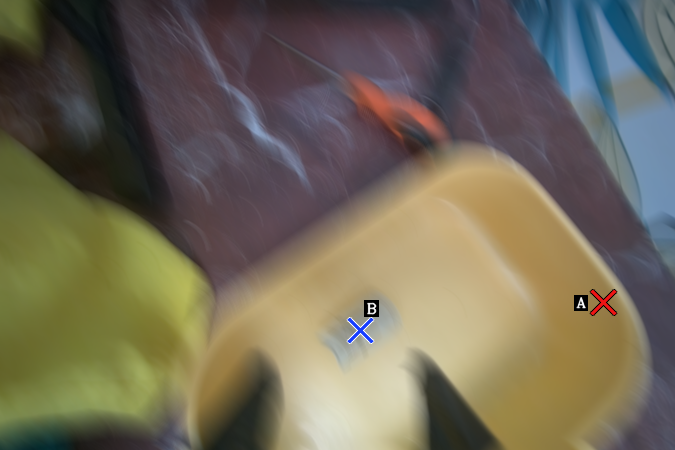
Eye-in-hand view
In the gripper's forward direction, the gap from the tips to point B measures 7.4 centimeters.
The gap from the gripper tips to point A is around 17.2 centimeters.
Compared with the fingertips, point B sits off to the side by 1.1 centimeters right.
